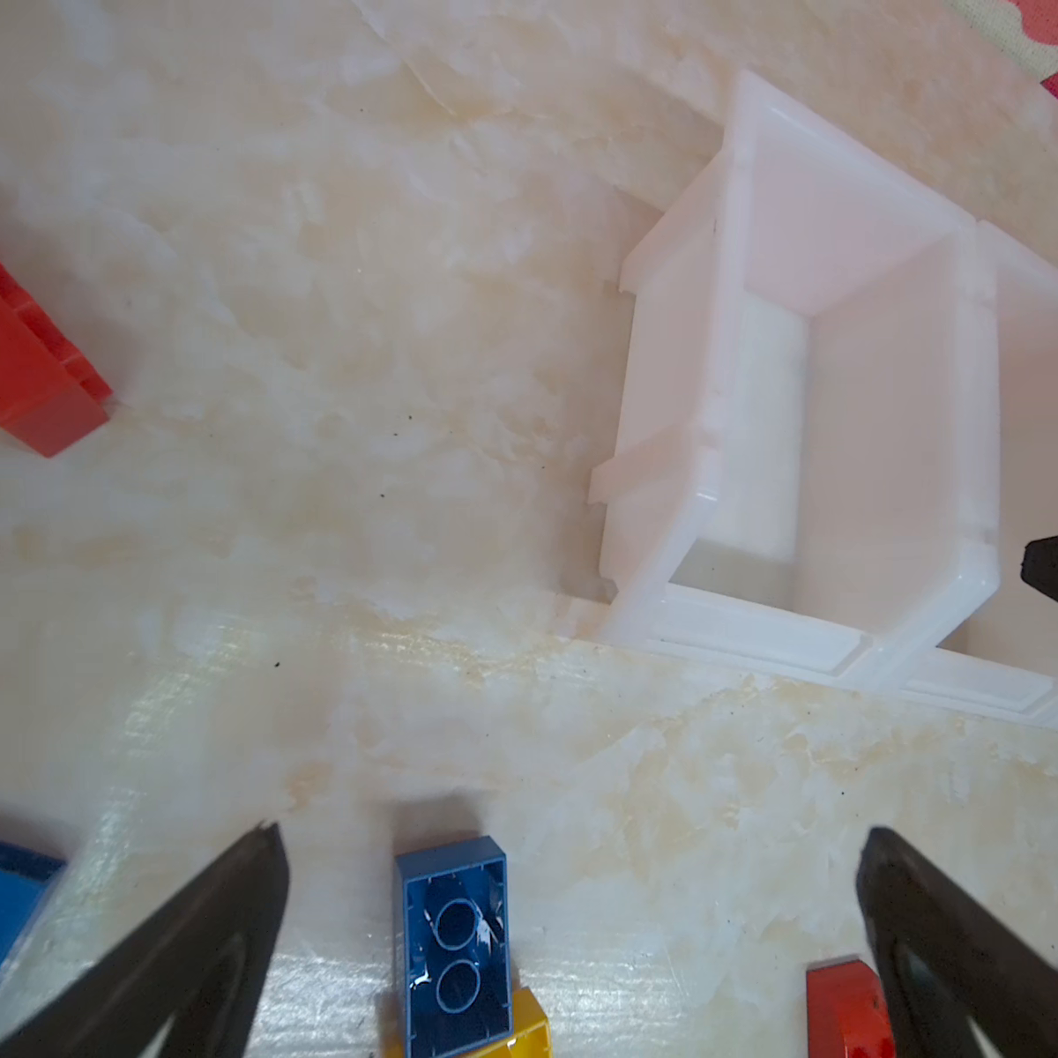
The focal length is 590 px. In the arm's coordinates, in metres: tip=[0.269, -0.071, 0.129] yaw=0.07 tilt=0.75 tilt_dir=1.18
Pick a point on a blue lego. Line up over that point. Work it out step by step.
Blue lego: at (456, 944)
Going straight down, the gripper lands at: (430, 741)
Offset right in the picture: about 0.006 m
Offset up in the picture: about -0.053 m
Picture right, in the arm's axes = (cos(yaw), sin(yaw)) = (cos(0.07), sin(0.07)) = (0.998, 0.070)
Picture up, in the arm's axes = (-sin(yaw), cos(yaw)) = (-0.070, 0.998)
Move = offset right * picture right + offset up * picture up = 0.006 * (0.998, 0.070) + (-0.053) * (-0.070, 0.998) = (0.010, -0.052) m
Goal = tip + move = (0.269, -0.071) + (0.010, -0.052) = (0.279, -0.123) m
Length of the move = sqrt(0.010^2 + (-0.052)^2) = 0.053 m
Lined up before moving (within 0.02 m)? 0.053 >= 0.02, so no
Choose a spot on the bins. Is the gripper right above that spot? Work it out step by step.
Bins: at (791, 413)
Going straight down, the gripper lands at: (430, 741)
Offset right in the picture: about 0.168 m
Offset up in the picture: about 0.133 m
Picture right, in the arm's axes = (cos(yaw), sin(yaw)) = (cos(0.07), sin(0.07)) = (0.998, 0.070)
Picture up, in the arm's axes = (-sin(yaw), cos(yaw)) = (-0.070, 0.998)
Move = offset right * picture right + offset up * picture up = 0.168 * (0.998, 0.070) + 0.133 * (-0.070, 0.998) = (0.158, 0.144) m
Goal = tip + move = (0.269, -0.071) + (0.158, 0.144) = (0.427, 0.073) m
Length of the move = sqrt(0.158^2 + 0.144^2) = 0.214 m
Lined up (within 0.02 m)? 0.214 >= 0.02, so no
